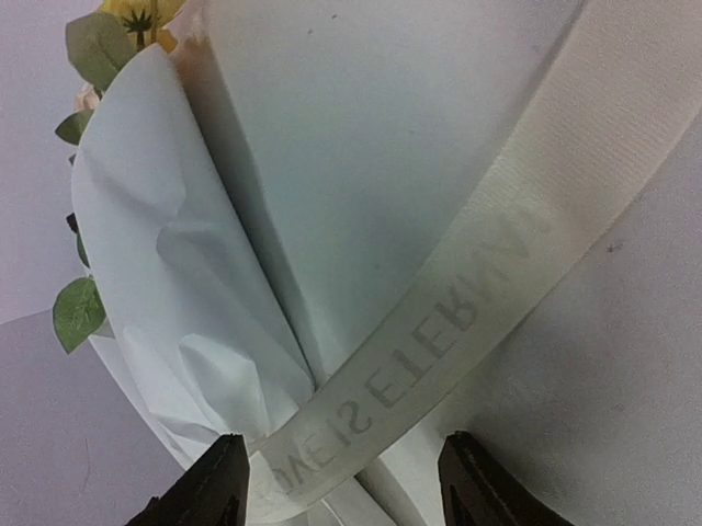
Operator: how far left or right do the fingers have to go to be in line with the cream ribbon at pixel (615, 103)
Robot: right by 1.6 in
